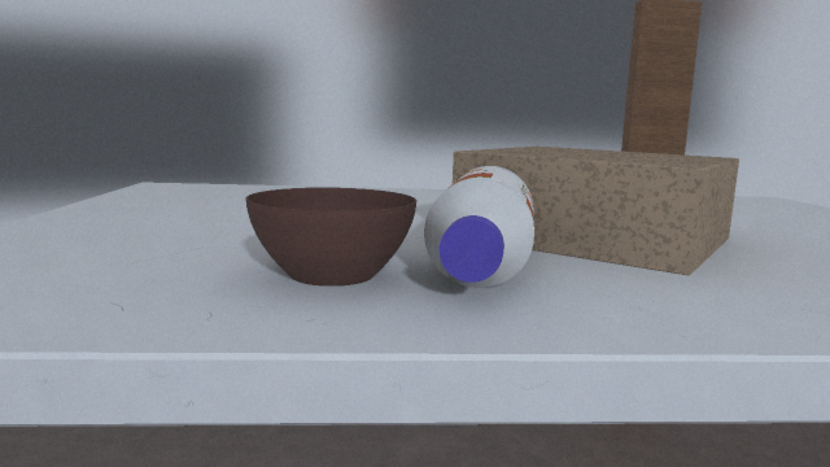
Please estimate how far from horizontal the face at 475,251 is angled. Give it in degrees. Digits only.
90
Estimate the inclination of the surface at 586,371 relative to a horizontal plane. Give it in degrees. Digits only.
90
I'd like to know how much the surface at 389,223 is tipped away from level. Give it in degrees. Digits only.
77
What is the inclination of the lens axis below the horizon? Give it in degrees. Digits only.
11
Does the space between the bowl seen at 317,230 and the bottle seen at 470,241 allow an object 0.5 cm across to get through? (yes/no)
yes
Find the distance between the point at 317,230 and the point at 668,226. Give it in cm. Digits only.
21.7
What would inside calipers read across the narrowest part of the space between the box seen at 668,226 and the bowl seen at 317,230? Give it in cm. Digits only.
9.4
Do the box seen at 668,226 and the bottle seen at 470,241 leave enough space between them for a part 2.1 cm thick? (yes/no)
no
